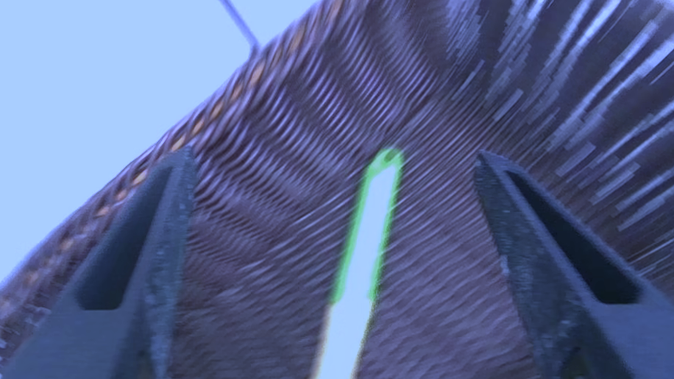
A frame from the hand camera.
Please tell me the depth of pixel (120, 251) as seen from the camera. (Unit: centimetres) 8.8 centimetres
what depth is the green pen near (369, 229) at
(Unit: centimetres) 26.3 centimetres
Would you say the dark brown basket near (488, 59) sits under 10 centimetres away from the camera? no
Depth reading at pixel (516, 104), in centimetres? 23.6 centimetres
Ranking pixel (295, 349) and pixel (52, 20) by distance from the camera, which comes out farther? pixel (52, 20)
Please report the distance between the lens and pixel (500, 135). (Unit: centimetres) 25.6 centimetres
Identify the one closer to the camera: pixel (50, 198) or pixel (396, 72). pixel (396, 72)
